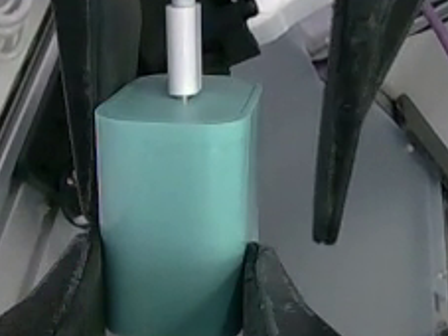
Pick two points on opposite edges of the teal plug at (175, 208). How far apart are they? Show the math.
Real size ≈ 2.8 cm
Edge pixels: (99, 207), (254, 211)
Size in the image = √((254 - 99)² + (211 - 207)²) = 155 px
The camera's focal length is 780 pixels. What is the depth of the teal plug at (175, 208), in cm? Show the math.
Distance = focal length · real size / size in the image = 780 · 2.8 / 155 = 14.1 cm
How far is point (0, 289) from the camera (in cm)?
44.2
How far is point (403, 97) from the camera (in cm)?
97.1
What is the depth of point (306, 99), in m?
0.80
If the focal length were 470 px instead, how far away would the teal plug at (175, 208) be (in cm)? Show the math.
Distance = focal length · real size / size in the image = 470 · 2.8 / 155 = 8.5 cm
